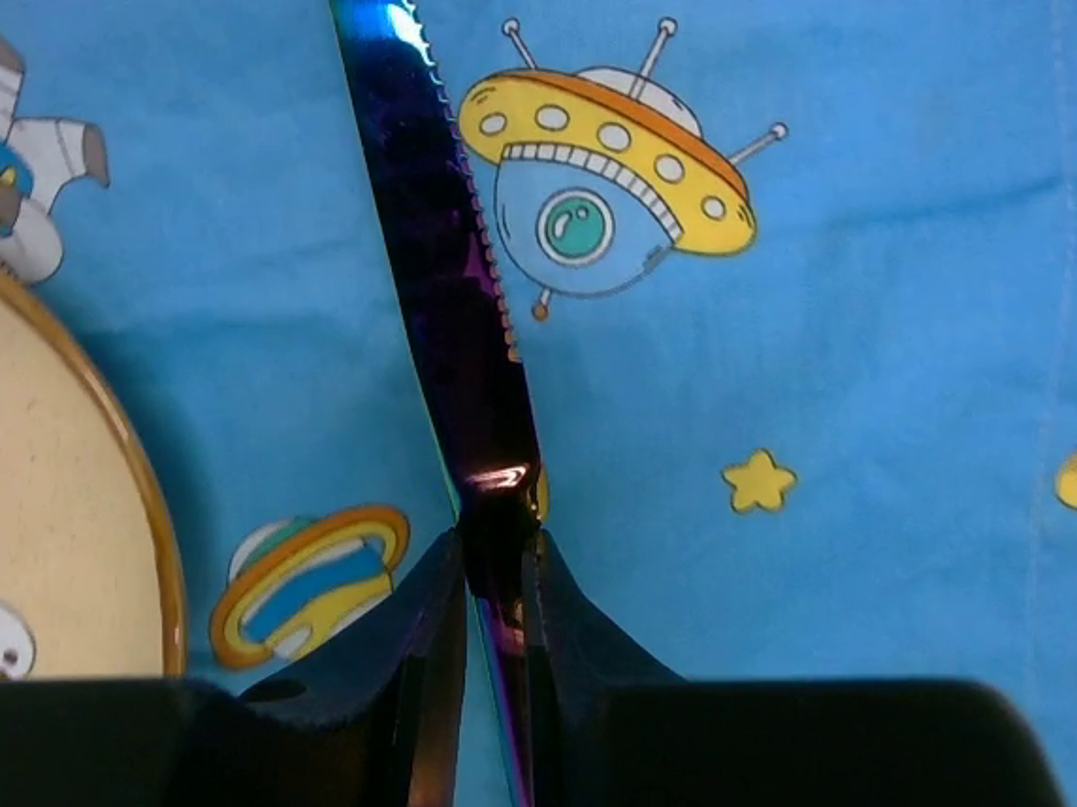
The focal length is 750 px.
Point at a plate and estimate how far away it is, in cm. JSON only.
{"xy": [49, 565], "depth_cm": 16.4}
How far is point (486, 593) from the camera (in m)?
0.143
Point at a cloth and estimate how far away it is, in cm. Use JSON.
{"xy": [814, 371], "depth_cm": 14.2}
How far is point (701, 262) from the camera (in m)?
0.139
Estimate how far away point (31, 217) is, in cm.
14.9
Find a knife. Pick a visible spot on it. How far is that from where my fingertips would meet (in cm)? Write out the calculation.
Where the fingertips would meet: pixel (497, 549), depth ≈ 14.9 cm
Knife: pixel (430, 207), depth ≈ 12.9 cm
Forward = object depth − fingertip depth = 12.9 − 14.9 = -2.0 cm
Right of the fingertips ≈ -1.1 cm
Down from the fingertips ≈ -6.2 cm
Total distance = √(forward² + right² + down²) = √((-2.0)² + (-1.1)² + (-6.2)²) = 6.6 cm
